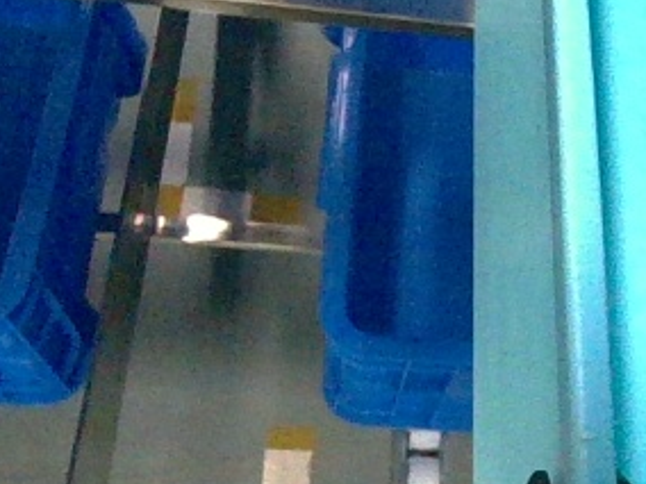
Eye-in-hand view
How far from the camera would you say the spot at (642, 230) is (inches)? 7.4 inches
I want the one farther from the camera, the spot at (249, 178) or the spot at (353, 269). The spot at (249, 178)
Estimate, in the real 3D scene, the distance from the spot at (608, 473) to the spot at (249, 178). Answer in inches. 33.4 inches
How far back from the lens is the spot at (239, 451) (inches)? 32.9 inches
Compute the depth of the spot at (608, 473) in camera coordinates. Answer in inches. 3.0 inches
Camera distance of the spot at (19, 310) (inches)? 19.7 inches
